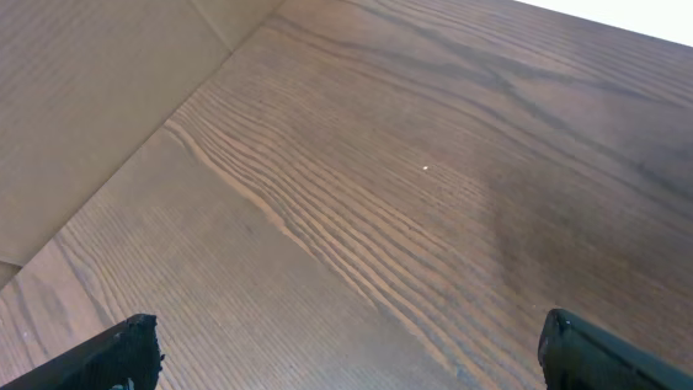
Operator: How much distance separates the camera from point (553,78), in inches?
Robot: About 15.2in.
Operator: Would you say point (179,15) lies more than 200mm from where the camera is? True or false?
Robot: True.
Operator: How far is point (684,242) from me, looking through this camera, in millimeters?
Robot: About 293mm.
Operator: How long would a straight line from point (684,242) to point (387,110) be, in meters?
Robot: About 0.274m.
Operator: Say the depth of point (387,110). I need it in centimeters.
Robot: About 42.6cm.
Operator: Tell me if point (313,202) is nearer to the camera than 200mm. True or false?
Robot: False.
